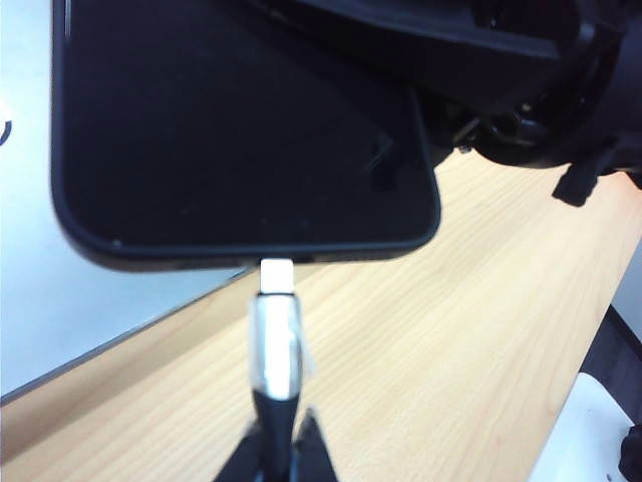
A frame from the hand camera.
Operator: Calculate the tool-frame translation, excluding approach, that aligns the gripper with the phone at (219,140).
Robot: 12mm left; 54mm up.
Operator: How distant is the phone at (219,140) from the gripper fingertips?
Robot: Around 59mm.
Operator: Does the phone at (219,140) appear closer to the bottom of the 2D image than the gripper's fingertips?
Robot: No.
